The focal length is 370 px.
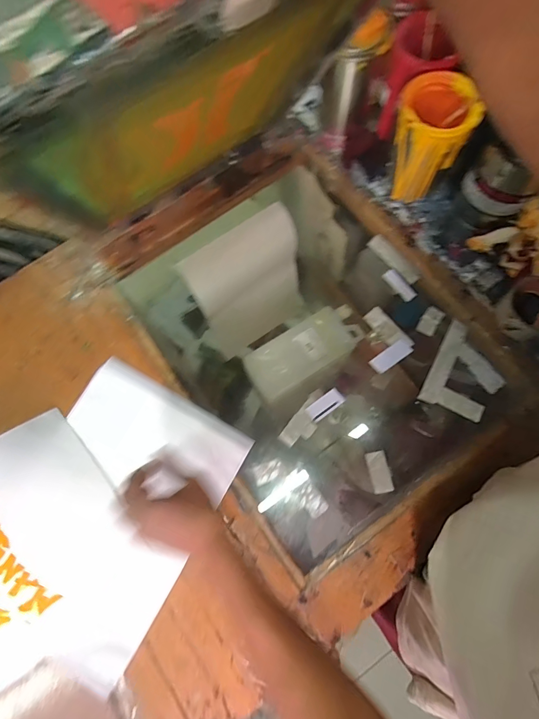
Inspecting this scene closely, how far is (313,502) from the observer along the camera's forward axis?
527 millimetres

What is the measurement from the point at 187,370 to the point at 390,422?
0.70 metres

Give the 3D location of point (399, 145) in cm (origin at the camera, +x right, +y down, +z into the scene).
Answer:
(19.1, -31.3, 54.3)

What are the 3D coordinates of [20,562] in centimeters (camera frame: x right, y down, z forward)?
(-33.0, 26.9, 49.2)

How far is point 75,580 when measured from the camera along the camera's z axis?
1.640ft

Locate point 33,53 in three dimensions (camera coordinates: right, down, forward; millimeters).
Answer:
(-107, -139, 169)

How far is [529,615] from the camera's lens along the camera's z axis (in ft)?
0.78

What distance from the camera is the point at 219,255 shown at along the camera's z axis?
0.62 meters

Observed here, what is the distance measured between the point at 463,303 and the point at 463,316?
20 mm

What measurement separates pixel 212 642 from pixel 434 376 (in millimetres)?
482

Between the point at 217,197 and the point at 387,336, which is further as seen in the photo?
the point at 217,197

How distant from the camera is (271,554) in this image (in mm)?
508

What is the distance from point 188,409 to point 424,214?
503mm

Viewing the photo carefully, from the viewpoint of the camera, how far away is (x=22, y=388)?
581 millimetres

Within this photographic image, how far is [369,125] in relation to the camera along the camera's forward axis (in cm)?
66.2

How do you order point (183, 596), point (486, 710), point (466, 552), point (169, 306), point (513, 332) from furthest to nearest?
point (169, 306), point (513, 332), point (183, 596), point (466, 552), point (486, 710)

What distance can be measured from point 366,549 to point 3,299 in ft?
2.27

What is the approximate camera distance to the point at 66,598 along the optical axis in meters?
0.49

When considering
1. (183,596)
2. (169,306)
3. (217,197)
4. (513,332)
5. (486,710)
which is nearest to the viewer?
(486,710)

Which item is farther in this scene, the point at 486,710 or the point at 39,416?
the point at 39,416

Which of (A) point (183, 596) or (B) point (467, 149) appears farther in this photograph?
(B) point (467, 149)

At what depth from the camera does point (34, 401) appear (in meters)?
0.57

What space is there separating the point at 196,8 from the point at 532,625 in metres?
0.40
